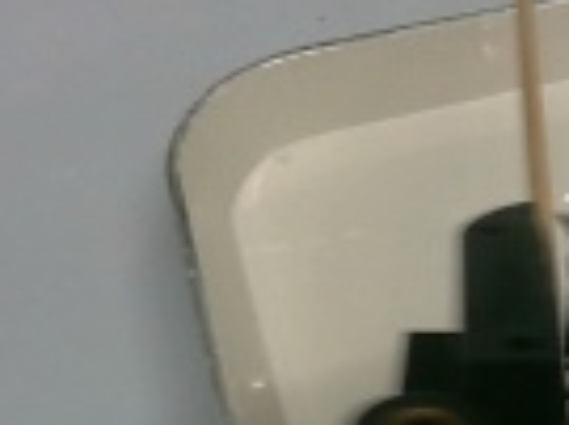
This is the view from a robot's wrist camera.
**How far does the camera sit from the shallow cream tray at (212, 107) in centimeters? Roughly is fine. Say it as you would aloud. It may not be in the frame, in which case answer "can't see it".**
eighteen centimetres

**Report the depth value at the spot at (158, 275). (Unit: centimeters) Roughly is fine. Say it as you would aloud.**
eighteen centimetres

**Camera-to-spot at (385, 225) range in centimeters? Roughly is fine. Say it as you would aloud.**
eighteen centimetres

